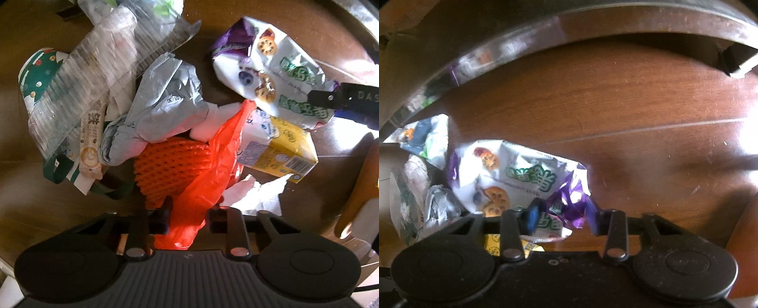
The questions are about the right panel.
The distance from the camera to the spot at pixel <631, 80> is 0.166 m.
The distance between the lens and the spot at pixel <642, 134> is 0.172 m.
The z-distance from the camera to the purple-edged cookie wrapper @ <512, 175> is 0.168 m.
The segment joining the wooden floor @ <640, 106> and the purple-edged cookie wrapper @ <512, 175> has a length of 0.149 m.
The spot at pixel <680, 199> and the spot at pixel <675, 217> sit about 0.024 m from each other.
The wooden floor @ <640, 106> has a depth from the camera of 0.168 m.
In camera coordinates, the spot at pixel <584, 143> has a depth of 0.187 m.
